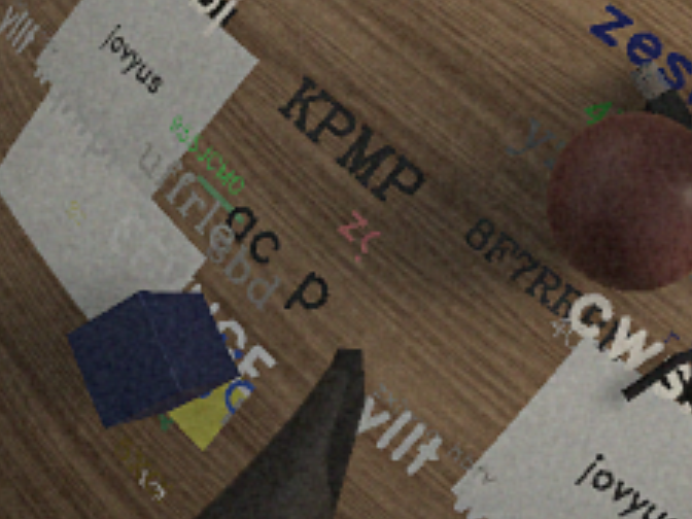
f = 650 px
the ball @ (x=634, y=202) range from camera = 18.9 centimetres
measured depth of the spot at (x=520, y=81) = 26.6 centimetres
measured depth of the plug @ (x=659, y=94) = 23.6 centimetres
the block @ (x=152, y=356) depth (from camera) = 25.2 centimetres
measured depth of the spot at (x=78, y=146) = 33.5 centimetres
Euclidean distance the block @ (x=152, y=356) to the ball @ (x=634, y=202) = 18.7 centimetres
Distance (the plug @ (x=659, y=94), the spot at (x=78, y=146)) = 29.3 centimetres
